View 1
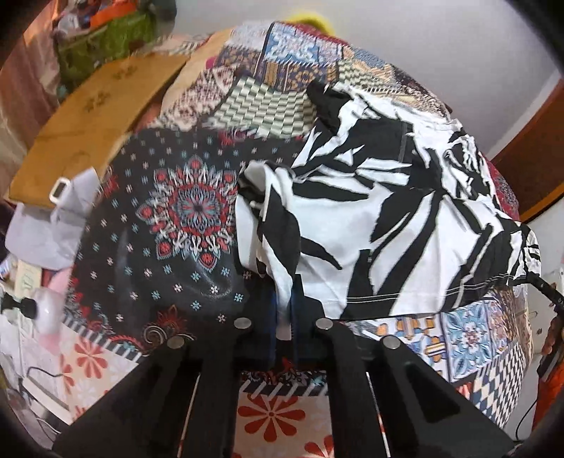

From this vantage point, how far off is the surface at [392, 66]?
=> Close to 50 cm.
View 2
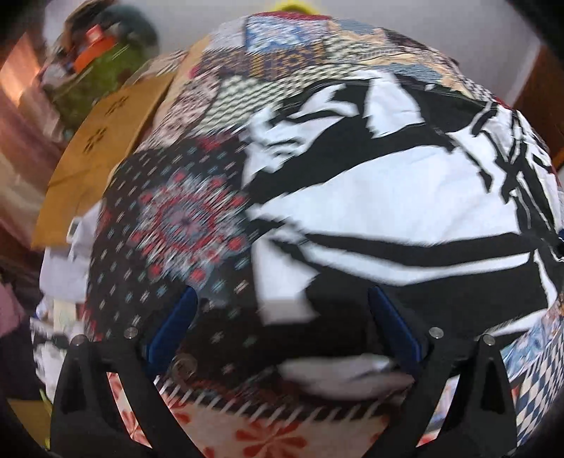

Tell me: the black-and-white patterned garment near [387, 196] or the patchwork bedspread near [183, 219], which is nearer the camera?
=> The black-and-white patterned garment is closest.
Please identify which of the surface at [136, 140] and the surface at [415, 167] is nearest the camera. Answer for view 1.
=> It looks like the surface at [136, 140] is nearer.
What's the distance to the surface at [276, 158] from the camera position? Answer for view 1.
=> The depth is 22 cm.
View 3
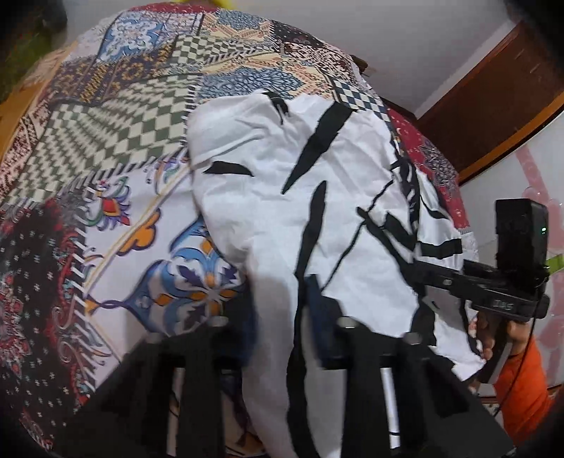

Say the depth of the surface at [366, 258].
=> Maybe 14 cm.
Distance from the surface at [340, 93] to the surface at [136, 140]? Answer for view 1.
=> ~27 cm
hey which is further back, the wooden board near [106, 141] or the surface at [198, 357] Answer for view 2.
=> That's the wooden board near [106, 141].
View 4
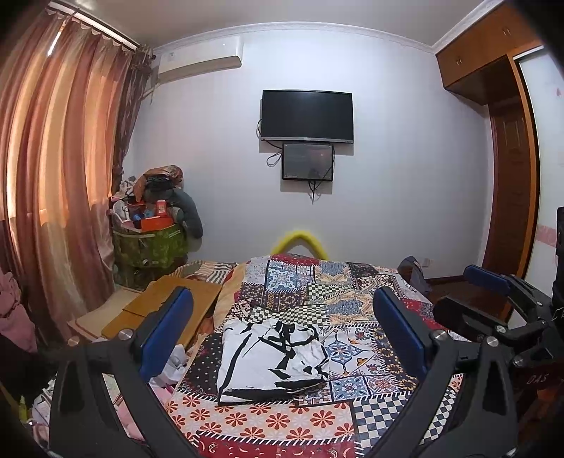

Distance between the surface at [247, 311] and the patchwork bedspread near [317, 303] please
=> Close to 26 cm.
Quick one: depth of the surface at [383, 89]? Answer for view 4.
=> Approximately 147 cm.
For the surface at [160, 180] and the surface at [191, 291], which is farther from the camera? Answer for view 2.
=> The surface at [160, 180] lies farther out.
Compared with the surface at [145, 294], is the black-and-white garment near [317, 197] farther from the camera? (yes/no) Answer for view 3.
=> Yes
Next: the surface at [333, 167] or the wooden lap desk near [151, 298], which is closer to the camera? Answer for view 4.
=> Should be the wooden lap desk near [151, 298].
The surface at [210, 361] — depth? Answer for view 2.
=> The camera is 12 cm from the surface at [210, 361].
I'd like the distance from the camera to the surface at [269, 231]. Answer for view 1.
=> 11 cm.
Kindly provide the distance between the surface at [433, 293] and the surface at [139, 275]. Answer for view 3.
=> 23 cm or so.
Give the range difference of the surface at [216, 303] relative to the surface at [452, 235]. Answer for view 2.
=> 3 cm farther.
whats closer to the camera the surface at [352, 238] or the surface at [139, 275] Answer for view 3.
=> The surface at [139, 275], by the look of it.
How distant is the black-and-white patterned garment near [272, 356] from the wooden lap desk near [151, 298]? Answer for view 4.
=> The distance is about 61 cm.
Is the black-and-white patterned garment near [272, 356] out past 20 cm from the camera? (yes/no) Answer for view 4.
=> Yes
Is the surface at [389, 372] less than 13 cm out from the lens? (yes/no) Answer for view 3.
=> Yes
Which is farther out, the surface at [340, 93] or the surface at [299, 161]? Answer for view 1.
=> The surface at [340, 93] sits farther back.
